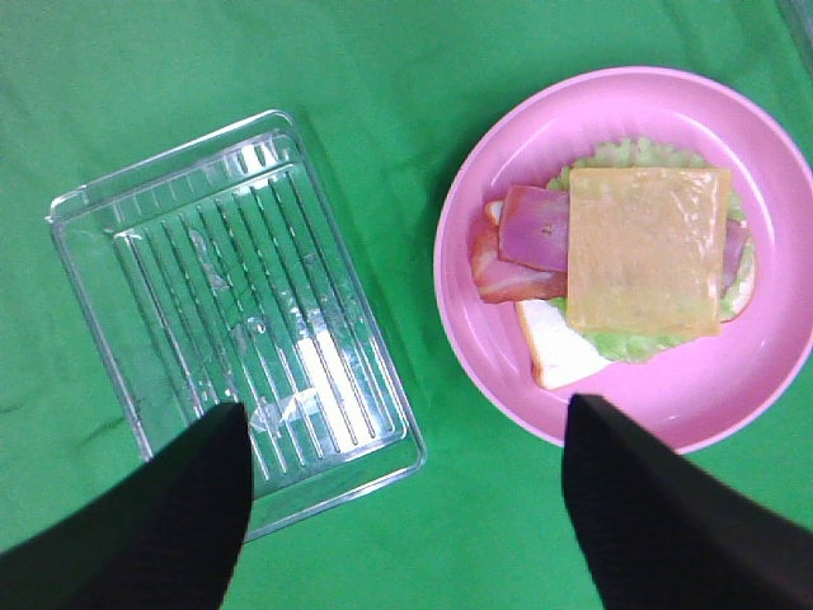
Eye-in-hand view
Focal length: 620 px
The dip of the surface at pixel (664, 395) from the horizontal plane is 20°.
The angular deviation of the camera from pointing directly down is 4°.
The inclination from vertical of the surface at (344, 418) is 90°.
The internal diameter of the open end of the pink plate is 0.20 m.
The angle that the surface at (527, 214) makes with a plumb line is 86°.
